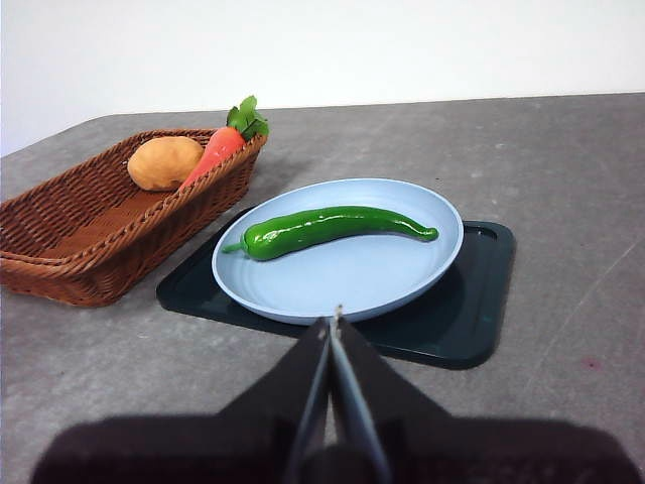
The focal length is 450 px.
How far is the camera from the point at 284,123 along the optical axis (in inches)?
29.65

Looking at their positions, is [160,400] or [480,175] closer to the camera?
[160,400]

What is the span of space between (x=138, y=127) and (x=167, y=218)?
0.56 metres

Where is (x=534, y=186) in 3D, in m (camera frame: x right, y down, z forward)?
(0.200, -0.053, 0.448)

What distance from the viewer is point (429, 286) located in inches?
11.82

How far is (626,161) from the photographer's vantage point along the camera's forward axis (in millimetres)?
459

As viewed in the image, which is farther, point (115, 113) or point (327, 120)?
point (115, 113)

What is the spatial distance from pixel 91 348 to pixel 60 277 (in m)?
0.06

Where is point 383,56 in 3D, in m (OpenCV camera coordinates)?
(0.083, -0.289, 0.718)

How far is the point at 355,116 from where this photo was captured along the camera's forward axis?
2.388ft

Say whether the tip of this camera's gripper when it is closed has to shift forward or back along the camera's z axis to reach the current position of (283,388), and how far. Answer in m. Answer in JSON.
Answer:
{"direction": "back", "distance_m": 0.035}

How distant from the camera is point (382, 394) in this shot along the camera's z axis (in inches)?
3.38

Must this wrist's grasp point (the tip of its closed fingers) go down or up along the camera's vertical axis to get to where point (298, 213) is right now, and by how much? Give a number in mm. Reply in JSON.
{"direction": "up", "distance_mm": 54}

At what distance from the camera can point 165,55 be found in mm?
851

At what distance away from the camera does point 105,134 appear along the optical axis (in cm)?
86.0

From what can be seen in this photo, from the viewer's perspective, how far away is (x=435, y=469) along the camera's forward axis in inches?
2.07

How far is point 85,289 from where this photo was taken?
35.0 cm

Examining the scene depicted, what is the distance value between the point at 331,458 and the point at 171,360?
243 millimetres

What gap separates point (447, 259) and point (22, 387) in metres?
0.30

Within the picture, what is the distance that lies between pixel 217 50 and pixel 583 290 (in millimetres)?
725

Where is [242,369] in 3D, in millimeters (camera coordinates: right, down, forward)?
(-57, 84, 295)

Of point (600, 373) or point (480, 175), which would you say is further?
point (480, 175)

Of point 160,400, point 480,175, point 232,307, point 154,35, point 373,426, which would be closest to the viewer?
point 373,426

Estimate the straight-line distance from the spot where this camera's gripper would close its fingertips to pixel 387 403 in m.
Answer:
0.04

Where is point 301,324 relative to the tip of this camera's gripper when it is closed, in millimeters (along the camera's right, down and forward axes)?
(-20, 26, 180)

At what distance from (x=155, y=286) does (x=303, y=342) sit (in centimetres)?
31.7

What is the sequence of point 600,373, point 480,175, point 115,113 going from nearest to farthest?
1. point 600,373
2. point 480,175
3. point 115,113
